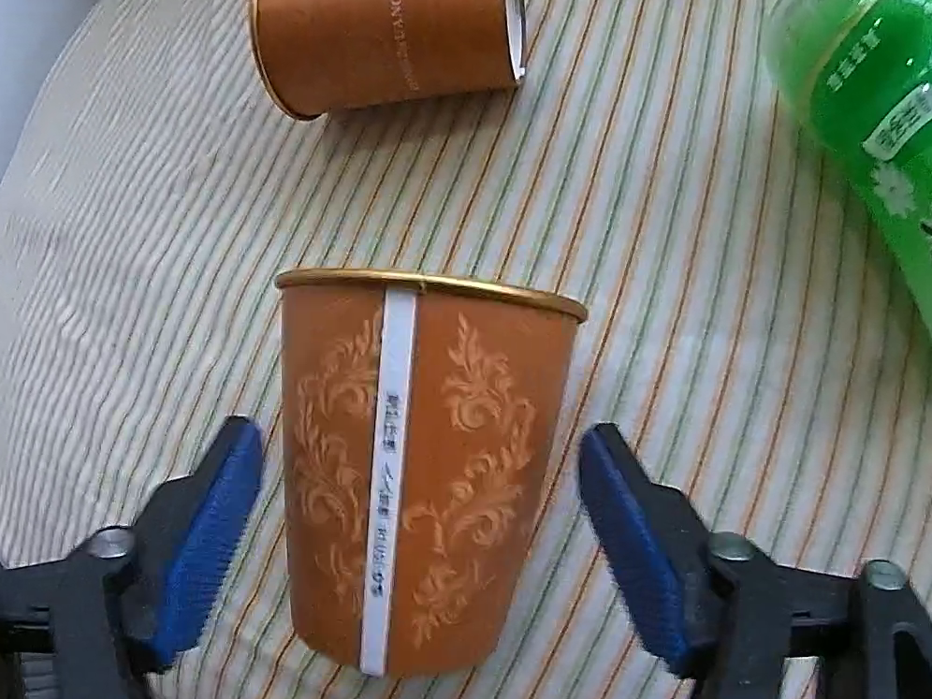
> Could you tell me the width of the cup @ 419,385? Use a full sentence.
Edge to edge, the cup @ 419,385 spans 5.1 centimeters.
> distance camera the cup @ 419,385
Use a full sentence.
Relative to the camera, the cup @ 419,385 sits at a depth of 9.4 centimeters.
> Tell me how far into the scene the striped cushion sits, measured from the camera. Use a full sentence.
The depth at the striped cushion is 14.2 centimeters.
